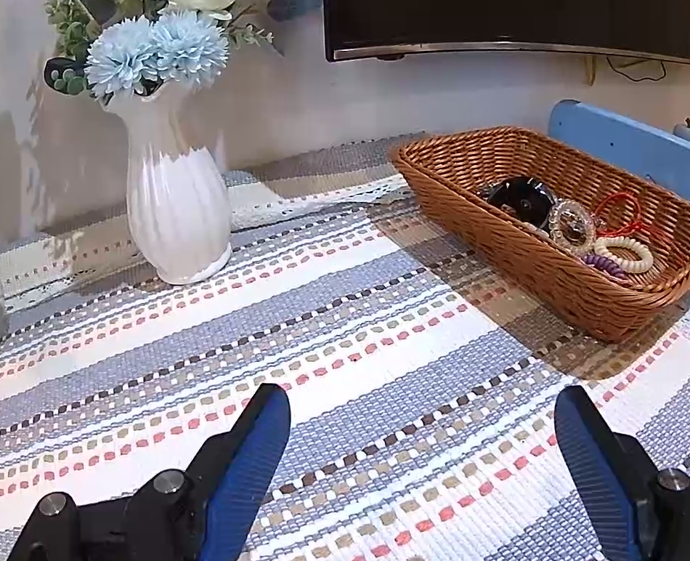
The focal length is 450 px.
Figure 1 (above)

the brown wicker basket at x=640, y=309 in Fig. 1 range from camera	22.2 centimetres
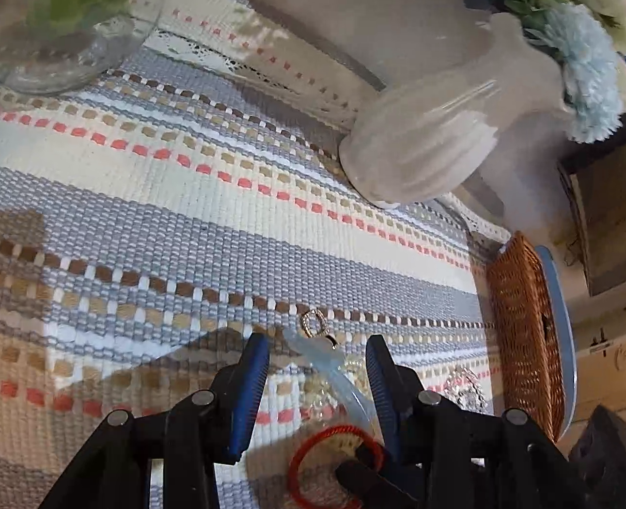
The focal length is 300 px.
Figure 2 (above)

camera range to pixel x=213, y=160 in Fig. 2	15.8 centimetres
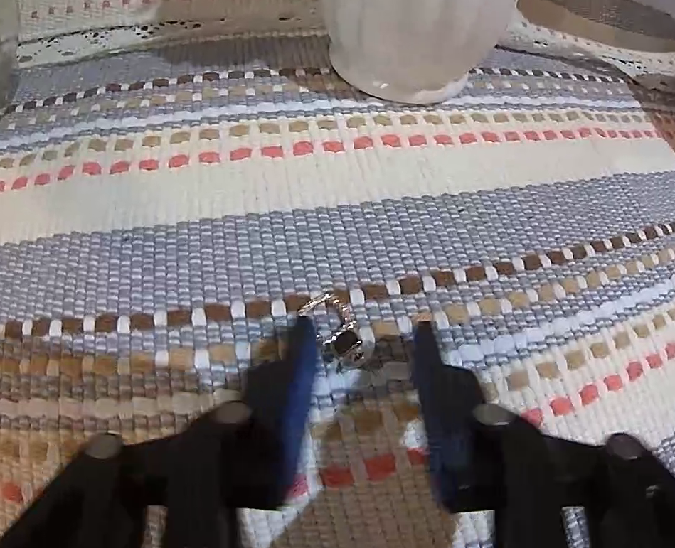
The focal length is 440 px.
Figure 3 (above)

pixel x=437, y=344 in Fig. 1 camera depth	29.8 centimetres
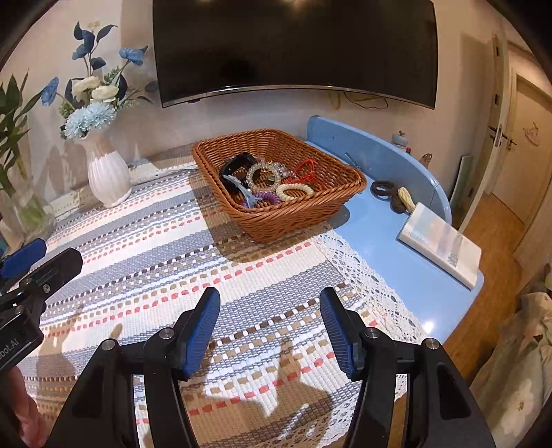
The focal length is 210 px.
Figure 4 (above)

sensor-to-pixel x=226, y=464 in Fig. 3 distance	7.0 centimetres
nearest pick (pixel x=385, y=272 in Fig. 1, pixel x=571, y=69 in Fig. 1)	Pixel x=385, y=272 in Fig. 1
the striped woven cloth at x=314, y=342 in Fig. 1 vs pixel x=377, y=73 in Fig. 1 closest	The striped woven cloth at x=314, y=342 in Fig. 1
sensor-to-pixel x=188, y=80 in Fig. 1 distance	28.4 centimetres
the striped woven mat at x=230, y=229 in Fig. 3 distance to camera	15.2 centimetres
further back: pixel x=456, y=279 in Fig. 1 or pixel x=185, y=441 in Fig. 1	Pixel x=456, y=279 in Fig. 1
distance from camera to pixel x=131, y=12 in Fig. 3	19.9 centimetres
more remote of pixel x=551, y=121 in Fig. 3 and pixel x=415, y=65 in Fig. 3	Pixel x=551, y=121 in Fig. 3
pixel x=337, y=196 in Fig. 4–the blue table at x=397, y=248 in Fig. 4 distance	11.3 centimetres
